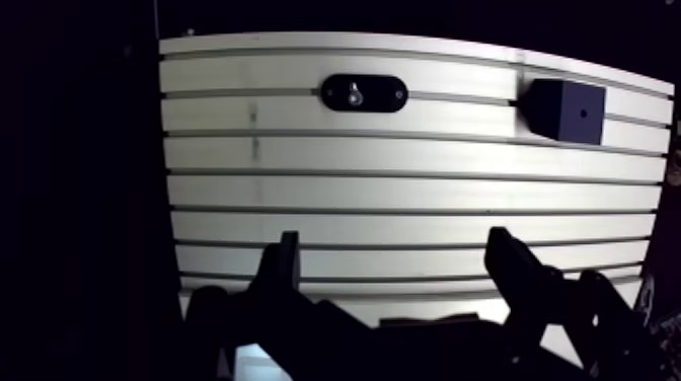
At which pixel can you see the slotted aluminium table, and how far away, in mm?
[405, 193], 496 mm

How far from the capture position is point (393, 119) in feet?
1.54

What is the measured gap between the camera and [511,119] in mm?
466

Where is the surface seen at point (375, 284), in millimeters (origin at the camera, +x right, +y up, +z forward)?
(70, -126, 533)

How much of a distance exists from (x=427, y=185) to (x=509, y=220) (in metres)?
0.14

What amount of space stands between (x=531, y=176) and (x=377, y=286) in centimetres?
26.9

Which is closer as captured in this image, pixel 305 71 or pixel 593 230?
pixel 305 71

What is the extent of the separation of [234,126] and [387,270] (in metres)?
0.28

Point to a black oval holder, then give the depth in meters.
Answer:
[380,94], 0.448 meters

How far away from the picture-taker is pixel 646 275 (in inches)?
21.15

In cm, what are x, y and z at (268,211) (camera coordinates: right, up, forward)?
(-7.5, -2.2, 50.5)

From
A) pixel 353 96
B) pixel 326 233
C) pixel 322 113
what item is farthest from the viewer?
pixel 326 233

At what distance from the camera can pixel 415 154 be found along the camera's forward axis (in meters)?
0.48

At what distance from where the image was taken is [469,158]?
482 mm

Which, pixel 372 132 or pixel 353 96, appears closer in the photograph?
pixel 353 96

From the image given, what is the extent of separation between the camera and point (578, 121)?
15.57 inches

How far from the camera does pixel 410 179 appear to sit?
49.1 centimetres

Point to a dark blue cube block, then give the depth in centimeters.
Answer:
[568,109], 39.2 centimeters

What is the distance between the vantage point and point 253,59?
447mm

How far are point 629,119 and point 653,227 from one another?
0.22 metres
